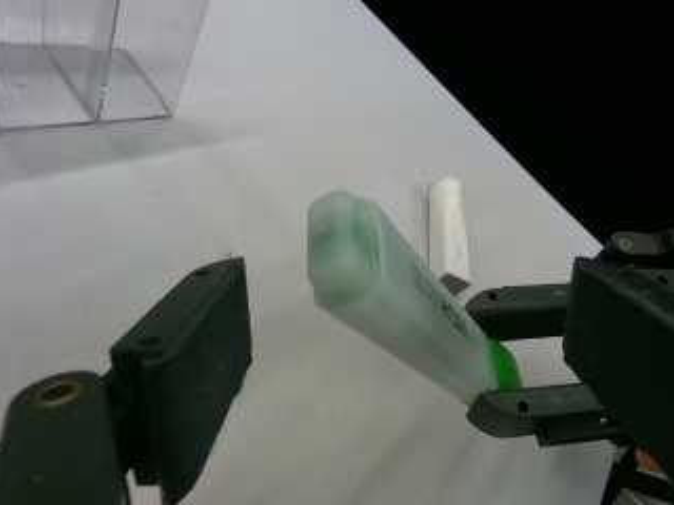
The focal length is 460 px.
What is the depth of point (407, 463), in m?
0.201
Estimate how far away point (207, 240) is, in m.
0.216
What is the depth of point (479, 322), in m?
0.146
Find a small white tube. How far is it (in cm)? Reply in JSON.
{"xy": [449, 238], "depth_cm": 28.7}
